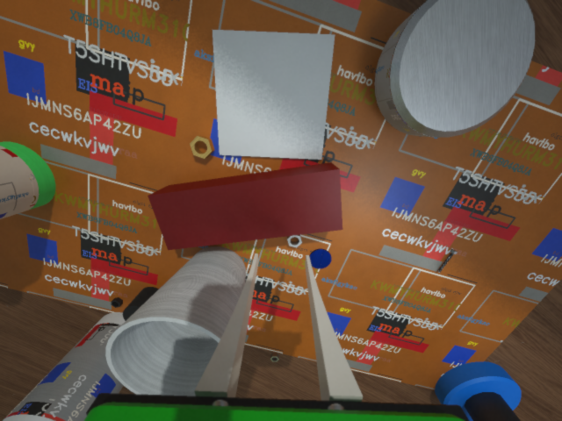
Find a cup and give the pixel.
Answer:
(176, 345)

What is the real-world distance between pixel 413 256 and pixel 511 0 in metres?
0.191

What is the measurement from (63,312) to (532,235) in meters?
0.511

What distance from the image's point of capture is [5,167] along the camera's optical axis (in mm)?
169

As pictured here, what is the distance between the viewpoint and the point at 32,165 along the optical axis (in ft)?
0.610

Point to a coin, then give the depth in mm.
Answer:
[320,259], 223 mm

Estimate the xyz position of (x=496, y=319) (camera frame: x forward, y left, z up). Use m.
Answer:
(0.248, -0.243, -0.123)

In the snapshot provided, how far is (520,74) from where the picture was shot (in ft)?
0.441

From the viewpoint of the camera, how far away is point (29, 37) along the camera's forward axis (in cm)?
16.3

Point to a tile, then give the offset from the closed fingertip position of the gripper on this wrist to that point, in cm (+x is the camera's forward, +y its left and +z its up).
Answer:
(271, 92), offset (1.6, 0.8, 12.5)

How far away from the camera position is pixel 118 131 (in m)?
0.186

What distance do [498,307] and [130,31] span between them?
1.410 feet

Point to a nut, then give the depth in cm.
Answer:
(292, 243), 21.5 cm

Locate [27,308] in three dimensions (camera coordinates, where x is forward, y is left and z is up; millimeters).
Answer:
(260, 300, -116)

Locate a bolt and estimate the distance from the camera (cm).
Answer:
(447, 260), 21.8 cm

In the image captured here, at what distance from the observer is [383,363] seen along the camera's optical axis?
278mm

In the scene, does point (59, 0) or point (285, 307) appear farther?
point (285, 307)

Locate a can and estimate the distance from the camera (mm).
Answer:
(454, 65), 134 mm

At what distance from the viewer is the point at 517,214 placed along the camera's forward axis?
0.666 feet

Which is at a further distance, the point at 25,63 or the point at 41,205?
the point at 41,205

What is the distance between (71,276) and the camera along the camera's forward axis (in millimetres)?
241

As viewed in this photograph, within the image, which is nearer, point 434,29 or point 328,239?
point 434,29

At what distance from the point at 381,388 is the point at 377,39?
395 millimetres
